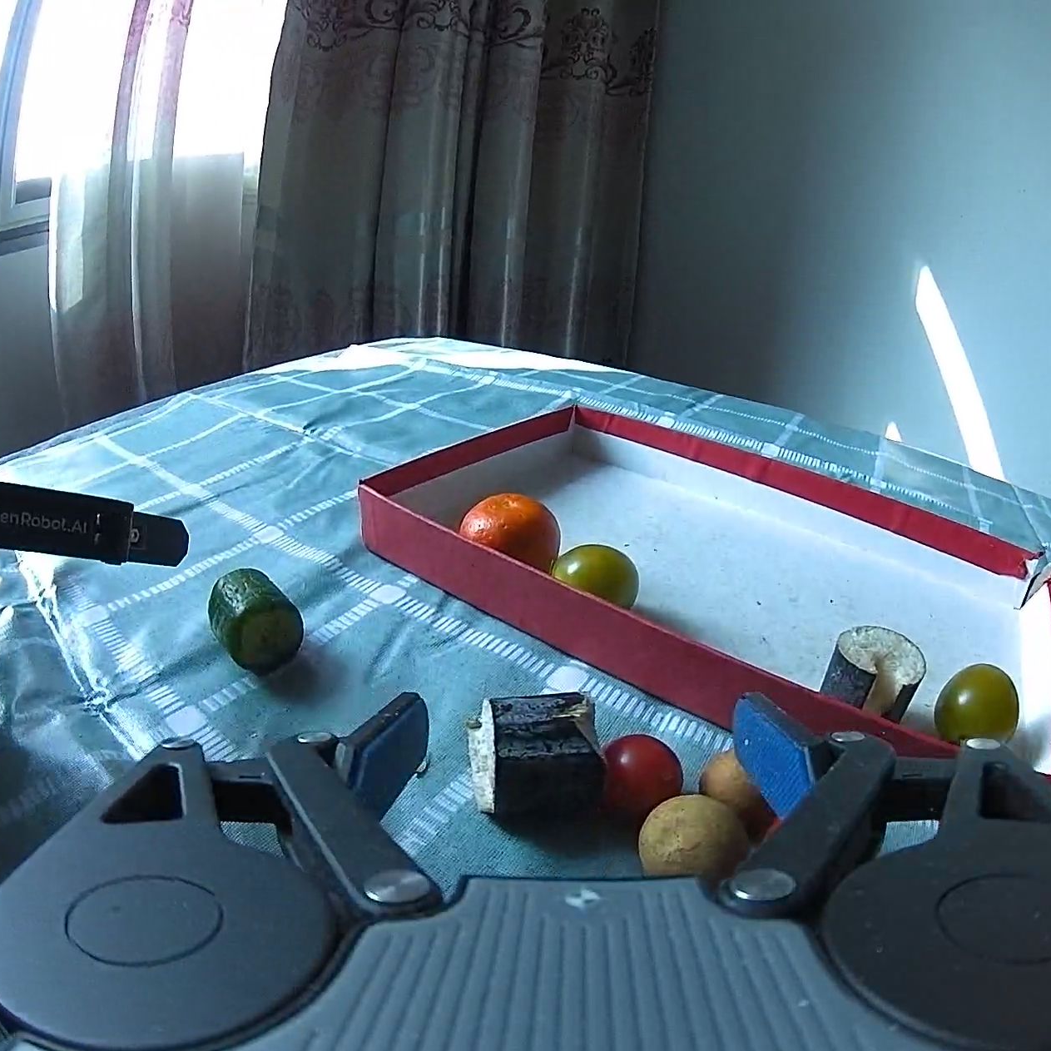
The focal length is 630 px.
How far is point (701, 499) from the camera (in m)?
0.373
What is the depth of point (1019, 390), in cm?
83.2
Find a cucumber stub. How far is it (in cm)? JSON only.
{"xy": [254, 621], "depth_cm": 19.8}
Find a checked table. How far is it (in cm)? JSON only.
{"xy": [389, 600], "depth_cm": 25.9}
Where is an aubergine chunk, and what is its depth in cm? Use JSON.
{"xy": [871, 670], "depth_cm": 18.7}
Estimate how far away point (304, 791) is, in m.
0.073
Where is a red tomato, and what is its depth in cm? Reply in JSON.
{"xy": [641, 769], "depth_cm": 16.5}
